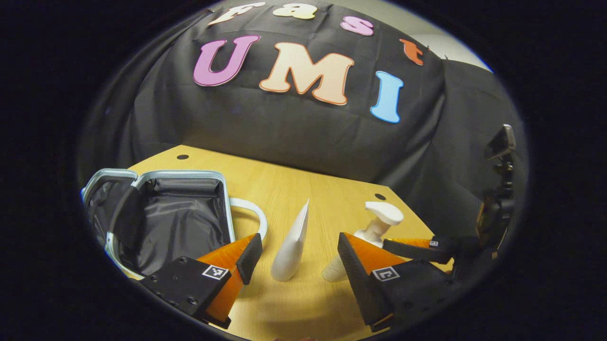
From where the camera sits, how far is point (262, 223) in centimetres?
24.9

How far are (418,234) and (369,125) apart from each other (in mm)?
502

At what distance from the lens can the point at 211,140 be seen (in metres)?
0.575

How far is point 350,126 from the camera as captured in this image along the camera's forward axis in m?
0.555

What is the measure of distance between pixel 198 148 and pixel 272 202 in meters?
0.519

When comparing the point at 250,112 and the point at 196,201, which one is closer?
the point at 196,201

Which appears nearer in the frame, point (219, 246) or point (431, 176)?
point (219, 246)

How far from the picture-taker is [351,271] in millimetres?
84

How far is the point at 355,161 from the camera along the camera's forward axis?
63.0 centimetres

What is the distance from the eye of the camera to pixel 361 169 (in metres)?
0.651

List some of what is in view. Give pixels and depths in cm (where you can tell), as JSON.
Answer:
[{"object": "wooden table", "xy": [303, 189], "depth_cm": 49.4}, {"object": "white tube", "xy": [290, 246]}, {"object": "pump bottle", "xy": [367, 237], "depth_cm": 14.6}, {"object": "suitcase", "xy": [142, 176]}]

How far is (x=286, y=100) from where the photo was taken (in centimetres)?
50.0

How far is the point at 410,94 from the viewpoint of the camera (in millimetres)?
480

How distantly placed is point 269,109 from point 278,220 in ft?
1.454

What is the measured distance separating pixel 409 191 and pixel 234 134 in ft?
3.168

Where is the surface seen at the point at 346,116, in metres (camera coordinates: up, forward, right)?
(0.250, 0.535, 0.171)

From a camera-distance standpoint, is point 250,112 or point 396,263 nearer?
point 396,263

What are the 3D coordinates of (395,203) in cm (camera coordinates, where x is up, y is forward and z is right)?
(-14.3, 53.0, 38.0)
